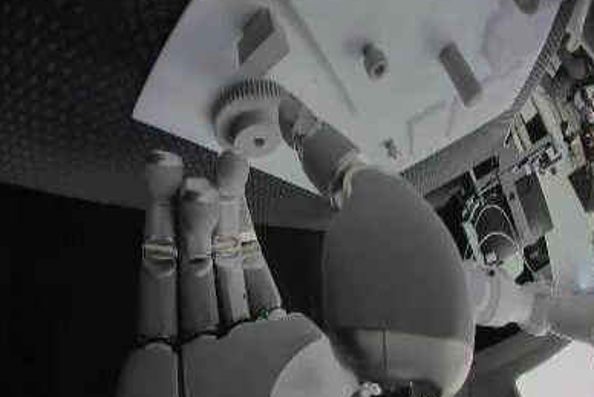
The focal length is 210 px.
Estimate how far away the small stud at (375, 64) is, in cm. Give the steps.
Actual span ≈ 1.7 cm
Edge pixels: (367, 43), (381, 77)
Span in pixels = √((381 − 367)² + (77 − 43)²) = 37 px
Distance from the camera = focal length × actual span ÷ span in pixels = 210 × 1.7 ÷ 37 = 9.6 cm
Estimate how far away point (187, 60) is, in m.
0.098
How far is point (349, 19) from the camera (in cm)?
8.6
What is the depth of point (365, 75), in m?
0.123
